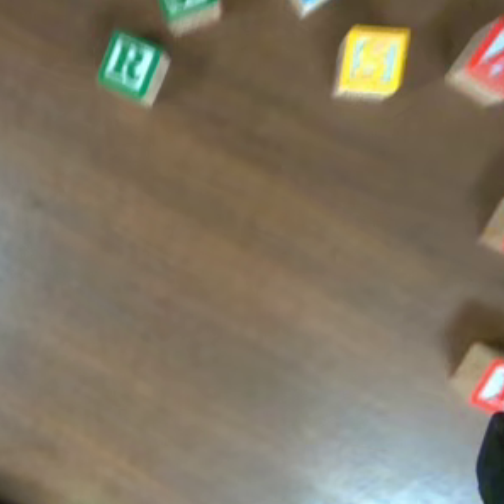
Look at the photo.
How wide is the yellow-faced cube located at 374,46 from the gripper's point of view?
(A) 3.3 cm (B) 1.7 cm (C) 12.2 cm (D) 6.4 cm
(A) 3.3 cm
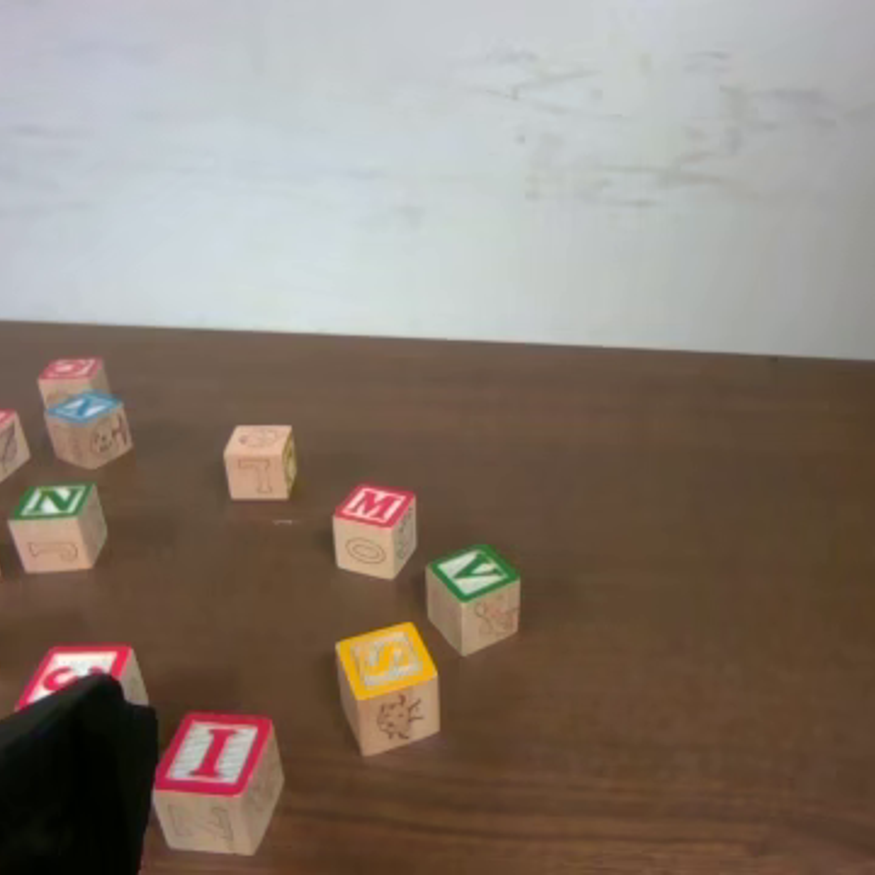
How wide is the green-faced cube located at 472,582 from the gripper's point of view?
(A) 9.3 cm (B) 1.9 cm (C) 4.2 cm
(C) 4.2 cm
